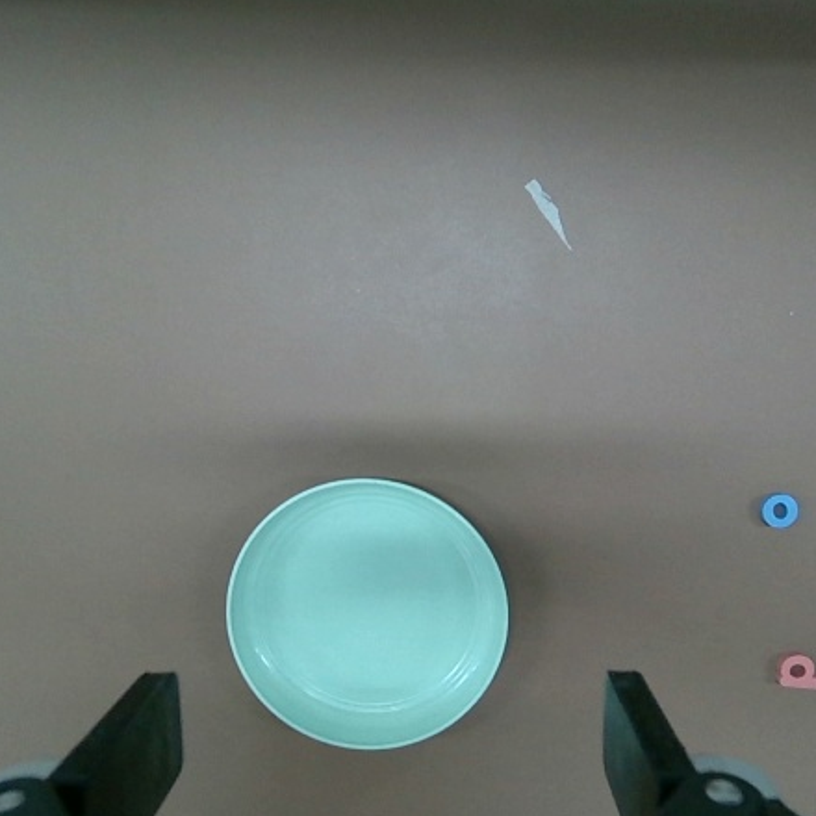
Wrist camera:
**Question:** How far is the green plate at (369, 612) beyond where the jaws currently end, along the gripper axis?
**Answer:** Around 35.0 cm forward.

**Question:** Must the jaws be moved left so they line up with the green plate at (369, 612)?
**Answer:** yes

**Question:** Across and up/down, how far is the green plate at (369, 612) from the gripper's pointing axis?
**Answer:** Move 4.1 cm left and 11.2 cm down.

